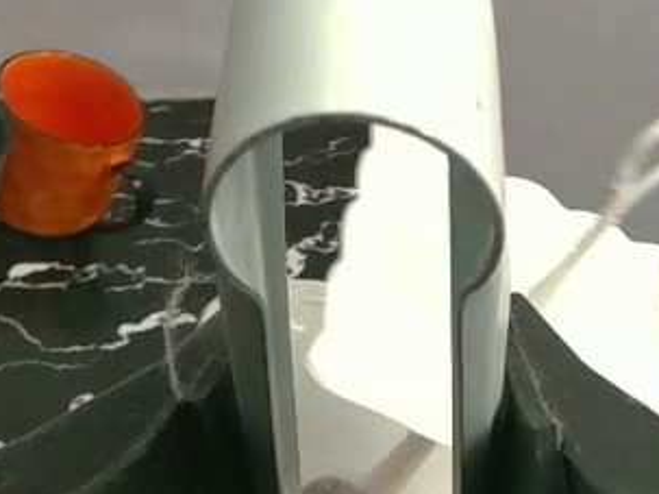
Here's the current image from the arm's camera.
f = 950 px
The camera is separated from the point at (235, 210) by 0.093 m.
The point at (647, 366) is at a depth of 0.339 m.
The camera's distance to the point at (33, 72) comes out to 0.602 m.
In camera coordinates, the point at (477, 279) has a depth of 0.095 m.
